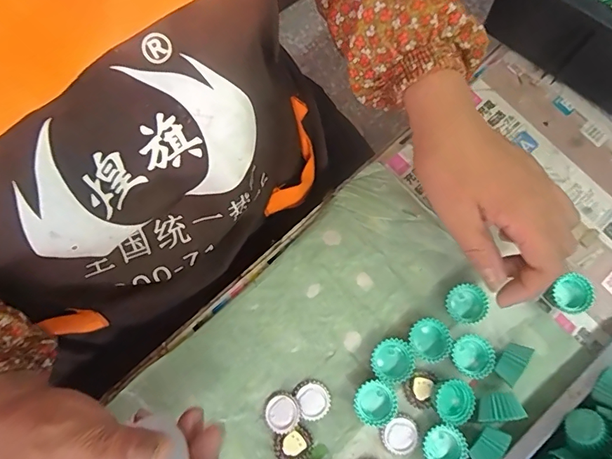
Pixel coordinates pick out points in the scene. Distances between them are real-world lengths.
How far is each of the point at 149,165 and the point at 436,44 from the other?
0.206 metres

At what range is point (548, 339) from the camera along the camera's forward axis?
0.341 m

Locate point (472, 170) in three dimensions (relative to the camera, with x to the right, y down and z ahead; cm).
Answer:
(10.9, -3.9, 28.1)

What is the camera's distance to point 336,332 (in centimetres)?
34.7

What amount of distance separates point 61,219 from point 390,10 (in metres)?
0.239

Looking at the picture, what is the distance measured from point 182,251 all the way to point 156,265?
0.022m

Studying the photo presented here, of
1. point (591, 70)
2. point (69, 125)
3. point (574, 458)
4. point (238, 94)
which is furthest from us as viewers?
point (591, 70)

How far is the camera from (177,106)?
259mm

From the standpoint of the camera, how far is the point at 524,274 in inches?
11.49

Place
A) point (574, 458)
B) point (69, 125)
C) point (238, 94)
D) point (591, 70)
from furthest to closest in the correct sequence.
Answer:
point (591, 70) > point (574, 458) > point (238, 94) > point (69, 125)

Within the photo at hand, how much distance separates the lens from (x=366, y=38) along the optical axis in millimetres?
297

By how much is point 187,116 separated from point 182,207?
81 millimetres

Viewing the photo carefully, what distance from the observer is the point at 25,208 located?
0.770 ft

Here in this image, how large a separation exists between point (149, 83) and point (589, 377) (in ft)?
1.195

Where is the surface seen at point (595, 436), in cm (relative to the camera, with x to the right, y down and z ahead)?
(19.3, 13.8, 28.2)

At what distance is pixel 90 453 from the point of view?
0.219 metres

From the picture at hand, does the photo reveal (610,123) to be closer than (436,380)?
No

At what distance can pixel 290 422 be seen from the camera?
323 mm

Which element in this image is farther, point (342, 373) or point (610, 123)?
point (610, 123)

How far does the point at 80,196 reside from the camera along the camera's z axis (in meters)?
0.257

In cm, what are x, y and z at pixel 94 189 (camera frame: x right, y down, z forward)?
(-12.6, -2.4, 26.4)

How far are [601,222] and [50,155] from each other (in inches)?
16.30

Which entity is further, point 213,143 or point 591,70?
point 591,70
